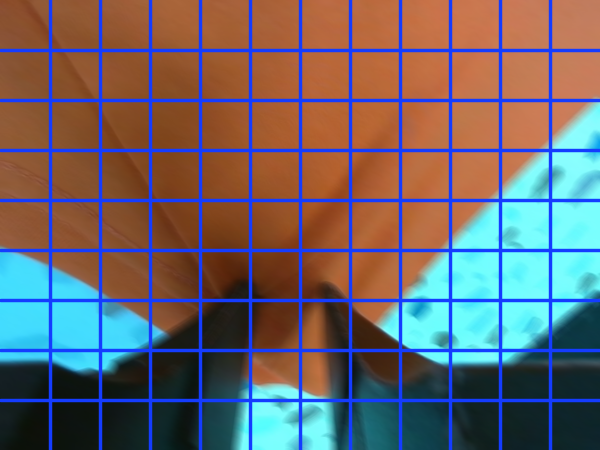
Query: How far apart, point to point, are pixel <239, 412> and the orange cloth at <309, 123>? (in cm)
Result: 9.6
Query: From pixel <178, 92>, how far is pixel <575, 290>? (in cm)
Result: 27.8
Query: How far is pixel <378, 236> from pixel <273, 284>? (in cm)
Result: 5.1
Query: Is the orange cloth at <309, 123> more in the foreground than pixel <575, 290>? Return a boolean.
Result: True
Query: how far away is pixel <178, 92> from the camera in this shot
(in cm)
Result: 10.4
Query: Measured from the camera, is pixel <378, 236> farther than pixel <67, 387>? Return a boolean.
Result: True
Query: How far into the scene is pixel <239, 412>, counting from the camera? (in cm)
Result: 11.6
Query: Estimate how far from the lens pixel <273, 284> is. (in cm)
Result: 14.8
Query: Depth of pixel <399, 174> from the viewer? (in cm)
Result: 14.4
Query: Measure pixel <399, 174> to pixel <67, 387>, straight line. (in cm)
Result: 13.0
